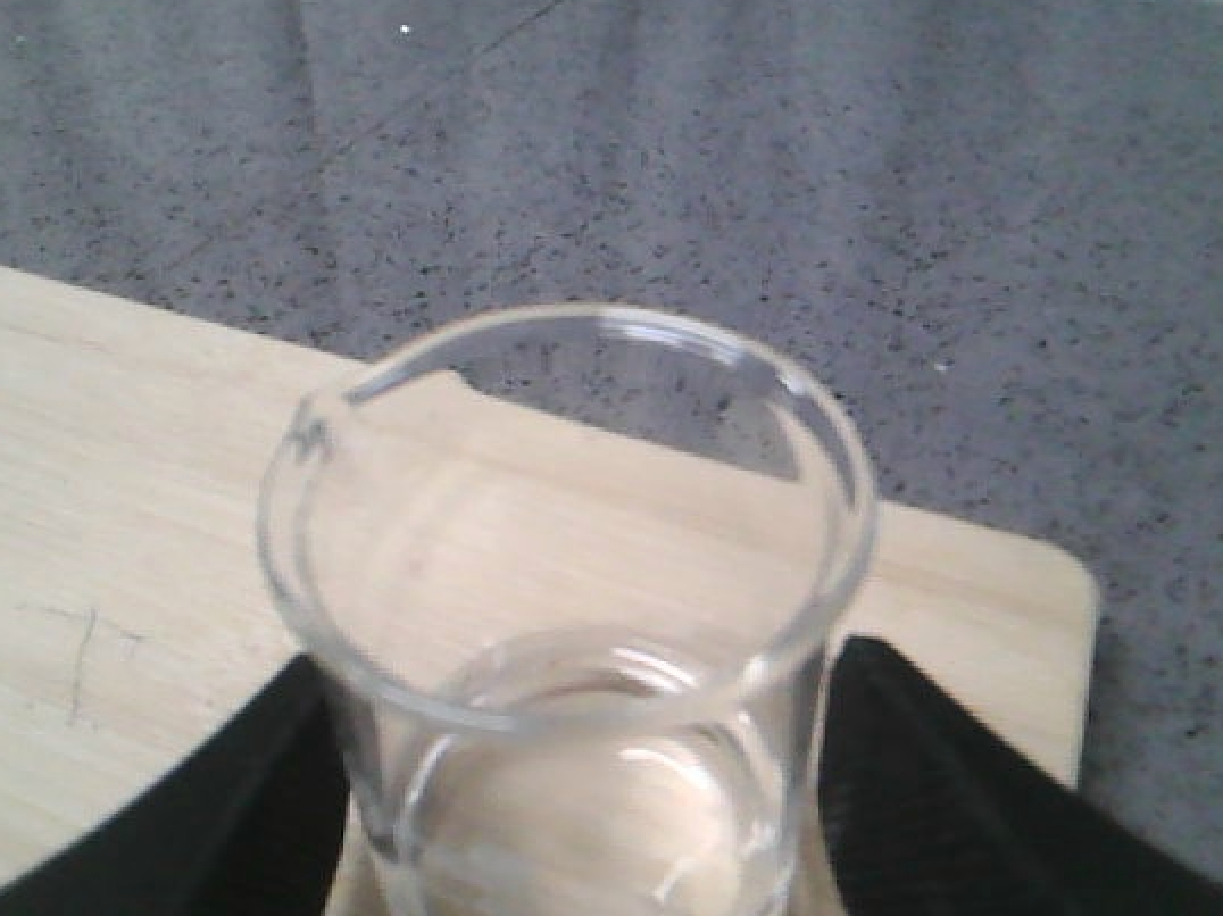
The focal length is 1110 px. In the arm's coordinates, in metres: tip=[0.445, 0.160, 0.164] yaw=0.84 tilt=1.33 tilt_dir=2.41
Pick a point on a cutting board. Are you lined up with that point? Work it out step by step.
Cutting board: pixel (69, 442)
Where the gripper would land if it went straight down: (610, 826)
Offset right in the picture ≈ -0.089 m
Offset up in the picture ≈ 0.078 m
Picture right, in the arm's axes = (cos(yaw), sin(yaw)) = (cos(0.84), sin(0.84)) = (0.667, 0.745)
Picture up, in the arm's axes = (-sin(yaw), cos(yaw)) = (-0.745, 0.667)
Move = offset right × picture right + offset up × picture up = -0.089 × (0.667, 0.745) + 0.078 × (-0.745, 0.667) = (-0.117, -0.014) m
New position = tip + move = (0.445, 0.160) + (-0.117, -0.014) = (0.328, 0.146) m
Distance to move = √((-0.117)² + (-0.014)²) = 0.118 m
Lined up (within 0.02 m)? 0.118 ≥ 0.02, so no
